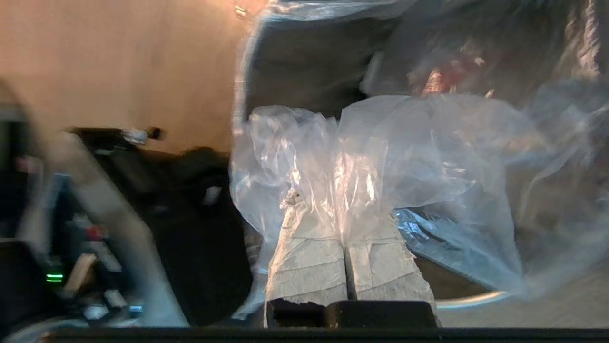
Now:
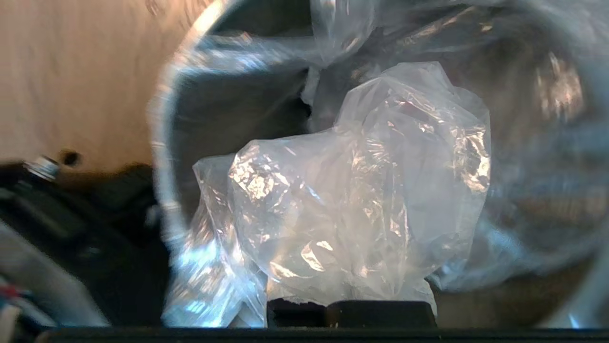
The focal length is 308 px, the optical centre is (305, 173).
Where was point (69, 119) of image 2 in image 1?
[158, 106]
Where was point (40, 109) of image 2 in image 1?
[138, 96]
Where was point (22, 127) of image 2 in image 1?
[122, 111]
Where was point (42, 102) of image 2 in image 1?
[140, 90]
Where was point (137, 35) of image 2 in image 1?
[224, 36]
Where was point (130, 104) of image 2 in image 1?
[209, 95]
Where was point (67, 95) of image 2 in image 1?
[160, 85]
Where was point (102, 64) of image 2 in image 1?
[192, 59]
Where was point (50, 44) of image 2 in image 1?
[155, 43]
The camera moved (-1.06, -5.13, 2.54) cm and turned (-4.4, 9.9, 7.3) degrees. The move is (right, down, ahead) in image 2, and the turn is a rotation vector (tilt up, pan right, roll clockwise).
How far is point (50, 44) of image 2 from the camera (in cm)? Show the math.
In image 1: (155, 43)
Lens distortion: small
With the camera's turn undone = (155, 43) rotated by (4.4, -9.9, -7.3) degrees = (55, 24)
Parallax in y = 24 − 44 = -20 px
Pixels from centre = 24 − 173 = -149 px
Depth = (focal length × move down − pixels from centre × move ahead) / parallax = (308 × (-5.13) − (-149) × 2.54) / (-20) = (-1580.04 − (-378.46)) / (-20) = -1201.58 / (-20) = 60.1 cm
